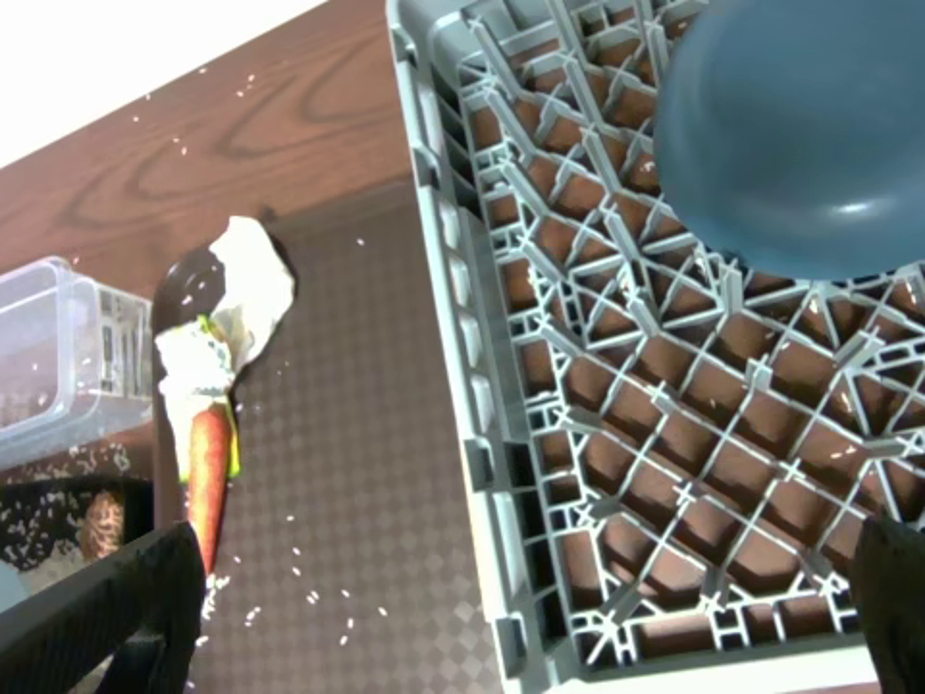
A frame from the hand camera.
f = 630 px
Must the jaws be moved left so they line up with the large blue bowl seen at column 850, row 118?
no
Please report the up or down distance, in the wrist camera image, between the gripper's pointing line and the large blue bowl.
Jog 45 mm up.
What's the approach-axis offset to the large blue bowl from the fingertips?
251 mm.
